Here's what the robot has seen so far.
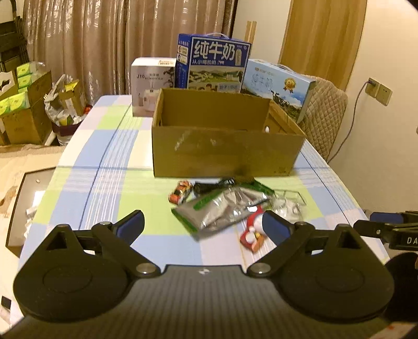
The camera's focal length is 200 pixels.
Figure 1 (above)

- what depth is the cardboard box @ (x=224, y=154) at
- 15.7 inches
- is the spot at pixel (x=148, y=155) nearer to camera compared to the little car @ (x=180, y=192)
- no
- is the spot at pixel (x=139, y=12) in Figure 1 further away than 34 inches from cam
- yes
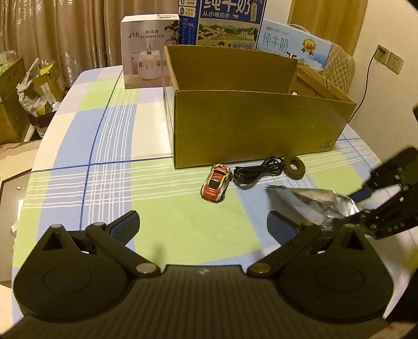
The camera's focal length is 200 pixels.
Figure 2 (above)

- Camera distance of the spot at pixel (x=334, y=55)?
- 25.6 inches
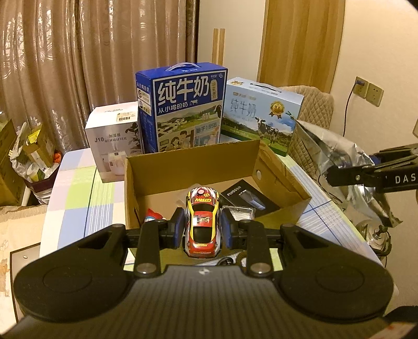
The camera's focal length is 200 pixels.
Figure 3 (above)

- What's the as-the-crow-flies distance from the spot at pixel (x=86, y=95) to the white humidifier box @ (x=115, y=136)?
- 43.3 inches
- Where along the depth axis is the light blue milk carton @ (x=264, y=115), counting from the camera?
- 24.0 inches
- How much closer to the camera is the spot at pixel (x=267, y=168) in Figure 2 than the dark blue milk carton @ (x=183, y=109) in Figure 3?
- 6.8 inches
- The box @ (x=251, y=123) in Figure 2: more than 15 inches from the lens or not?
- no
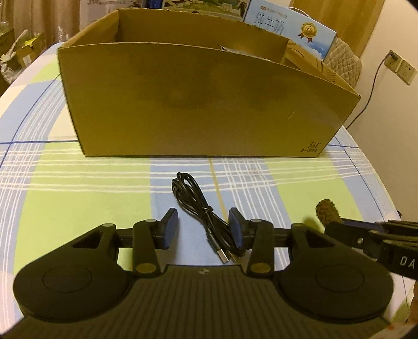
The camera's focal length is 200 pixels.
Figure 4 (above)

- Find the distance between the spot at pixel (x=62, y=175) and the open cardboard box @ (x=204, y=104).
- 6.6 inches
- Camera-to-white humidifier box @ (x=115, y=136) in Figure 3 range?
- 16.9 inches
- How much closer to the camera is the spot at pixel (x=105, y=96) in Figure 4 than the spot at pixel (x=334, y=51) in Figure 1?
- 22.2 inches
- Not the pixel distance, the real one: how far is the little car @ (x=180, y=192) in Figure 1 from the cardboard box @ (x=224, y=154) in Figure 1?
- 4.6 inches
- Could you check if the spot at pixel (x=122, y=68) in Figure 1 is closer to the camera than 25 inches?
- no
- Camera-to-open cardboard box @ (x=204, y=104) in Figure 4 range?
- 6.6 inches
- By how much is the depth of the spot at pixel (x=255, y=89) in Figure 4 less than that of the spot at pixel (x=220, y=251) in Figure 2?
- 2.1 inches
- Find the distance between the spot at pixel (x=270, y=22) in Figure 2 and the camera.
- 19.7 inches
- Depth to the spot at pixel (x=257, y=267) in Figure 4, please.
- 2.4 inches
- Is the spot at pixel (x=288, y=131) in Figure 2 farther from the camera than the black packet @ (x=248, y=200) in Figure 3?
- no
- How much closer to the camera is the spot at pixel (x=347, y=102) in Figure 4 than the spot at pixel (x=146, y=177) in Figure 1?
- 9.1 inches
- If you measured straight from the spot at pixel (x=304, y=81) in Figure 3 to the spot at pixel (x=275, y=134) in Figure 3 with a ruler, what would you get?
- 15.1 inches
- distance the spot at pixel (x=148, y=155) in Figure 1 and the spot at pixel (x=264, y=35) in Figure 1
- 34.7 inches
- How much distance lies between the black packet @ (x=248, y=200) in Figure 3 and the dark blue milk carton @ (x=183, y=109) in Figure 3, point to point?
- 10.5 inches
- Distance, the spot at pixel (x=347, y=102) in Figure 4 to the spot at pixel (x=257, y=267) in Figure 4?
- 9.3 inches
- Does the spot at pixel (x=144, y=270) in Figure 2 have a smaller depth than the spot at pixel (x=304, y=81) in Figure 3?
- yes
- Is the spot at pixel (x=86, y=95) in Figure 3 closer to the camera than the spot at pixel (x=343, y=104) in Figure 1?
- no
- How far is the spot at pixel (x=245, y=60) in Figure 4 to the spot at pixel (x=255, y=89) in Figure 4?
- 1.2 inches
